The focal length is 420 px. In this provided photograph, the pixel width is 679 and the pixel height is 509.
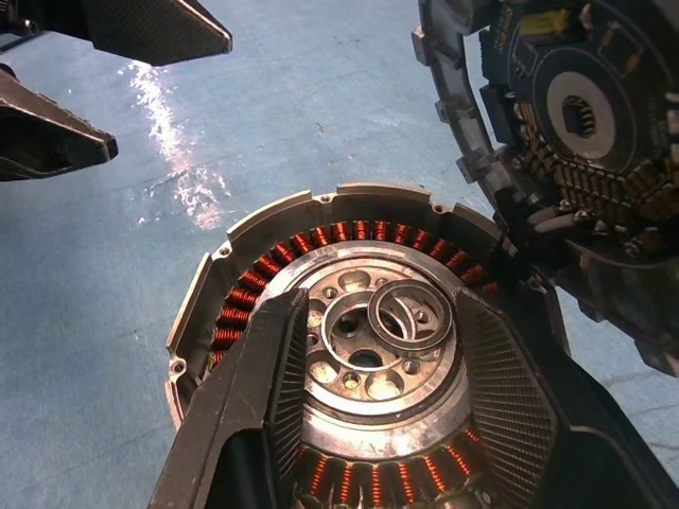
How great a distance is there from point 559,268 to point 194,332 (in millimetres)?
84

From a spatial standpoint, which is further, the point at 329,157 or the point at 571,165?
the point at 329,157

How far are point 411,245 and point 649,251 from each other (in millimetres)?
56

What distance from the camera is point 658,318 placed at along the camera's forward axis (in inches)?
2.72

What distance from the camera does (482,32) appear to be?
8.4 cm

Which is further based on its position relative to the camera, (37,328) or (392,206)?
(37,328)

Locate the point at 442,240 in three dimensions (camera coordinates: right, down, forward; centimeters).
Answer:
(2.9, -0.5, 11.3)

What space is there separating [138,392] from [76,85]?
0.237 metres

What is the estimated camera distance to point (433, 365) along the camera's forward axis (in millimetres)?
96

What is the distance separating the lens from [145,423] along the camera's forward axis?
13.9 centimetres

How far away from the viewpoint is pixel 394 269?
109mm

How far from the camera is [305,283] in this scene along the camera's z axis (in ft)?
0.349

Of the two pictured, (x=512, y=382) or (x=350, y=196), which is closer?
(x=512, y=382)

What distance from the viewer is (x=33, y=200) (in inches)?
8.38

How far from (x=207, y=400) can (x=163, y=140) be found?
208 millimetres

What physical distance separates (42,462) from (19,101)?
11.3 centimetres

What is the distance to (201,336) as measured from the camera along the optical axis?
102 mm

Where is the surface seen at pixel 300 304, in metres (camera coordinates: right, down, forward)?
(-0.007, 0.010, 0.089)

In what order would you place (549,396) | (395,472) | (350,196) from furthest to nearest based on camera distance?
(350,196), (395,472), (549,396)

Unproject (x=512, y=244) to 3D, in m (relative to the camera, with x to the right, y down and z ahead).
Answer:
(0.043, -0.003, 0.099)

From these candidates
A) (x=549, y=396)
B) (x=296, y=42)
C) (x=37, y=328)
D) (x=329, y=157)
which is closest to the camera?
(x=549, y=396)

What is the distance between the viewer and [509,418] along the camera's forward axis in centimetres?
7.1

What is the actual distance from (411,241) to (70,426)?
129mm
